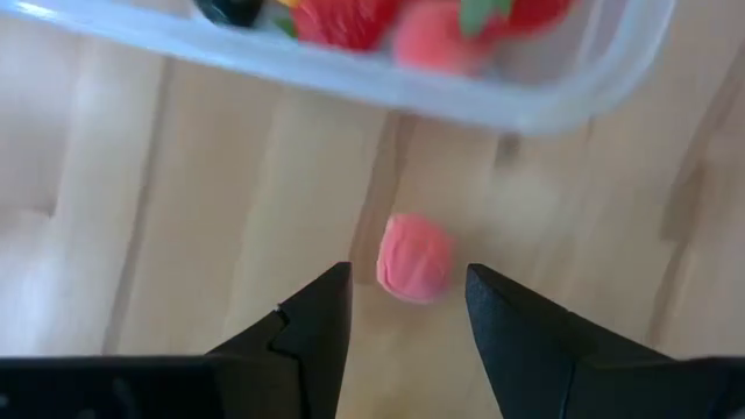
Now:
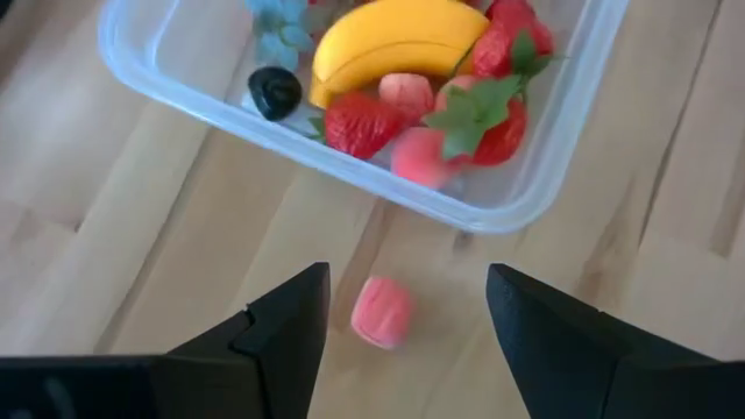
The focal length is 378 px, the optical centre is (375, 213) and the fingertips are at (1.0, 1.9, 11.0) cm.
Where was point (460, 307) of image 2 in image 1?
[513, 237]
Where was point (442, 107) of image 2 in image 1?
out of view
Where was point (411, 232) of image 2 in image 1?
[437, 149]
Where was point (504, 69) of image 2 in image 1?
out of view
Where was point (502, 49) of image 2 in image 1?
out of view
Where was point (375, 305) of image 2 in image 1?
[402, 255]
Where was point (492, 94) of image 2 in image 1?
out of view
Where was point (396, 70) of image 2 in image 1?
out of view
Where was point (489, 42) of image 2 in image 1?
out of view
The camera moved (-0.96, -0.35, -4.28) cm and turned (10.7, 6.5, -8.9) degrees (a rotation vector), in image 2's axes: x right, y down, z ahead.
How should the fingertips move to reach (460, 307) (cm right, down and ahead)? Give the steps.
In image 1: (513, 237)
Lens distortion: small
Without the rotation = (513, 237) rotated by (-10.7, -6.5, 8.9) degrees = (459, 325)
Parallax in y = 325 - 307 = 18 px
Pixels from centre = 325 - 213 = 112 px
Depth = (focal length × move down - pixels from centre × move ahead) / parallax = (378 × (-0.35) - 112 × (-4.28)) / 18 = (-132.3 - (-479.36)) / 18 = 347.06 / 18 = 19.3 cm
Right of the camera = (x - centre x) × depth / focal length = (460 - 375) × 19.3 / 378 = 4.3 cm
Down from the camera = (y - centre y) × depth / focal length = (307 - 213) × 19.3 / 378 = 4.8 cm
From the fingertips = (right, down, depth) - fingertips = (4.3, 4.8, 19.3) - (1.0, 1.9, 11.0) = (3.3, 2.9, 8.3) cm
Between the fingers? no
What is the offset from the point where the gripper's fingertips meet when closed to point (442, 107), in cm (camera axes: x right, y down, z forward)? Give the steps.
In image 1: out of view, so can't triangulate
Depth by eye ≈ 16.2 cm
Right of the camera = (x - centre x) × depth / focal length = (442 - 375) × 16.2 / 378 = 2.9 cm
Down from the camera = (y - centre y) × depth / focal length = (107 - 213) × 16.2 / 378 = -4.5 cm
From the fingertips = (right, down, depth) - fingertips = (2.9, -4.5, 16.2) - (1.0, 1.9, 11.0) = (1.9, -6.4, 5.2) cm
Between the fingers? no
